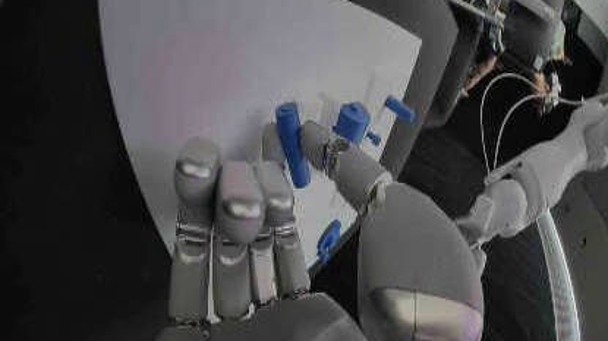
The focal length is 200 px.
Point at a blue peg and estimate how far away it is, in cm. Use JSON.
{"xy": [293, 142], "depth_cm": 13.4}
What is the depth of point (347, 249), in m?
0.945
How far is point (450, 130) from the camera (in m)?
2.292
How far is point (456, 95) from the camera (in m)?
1.056
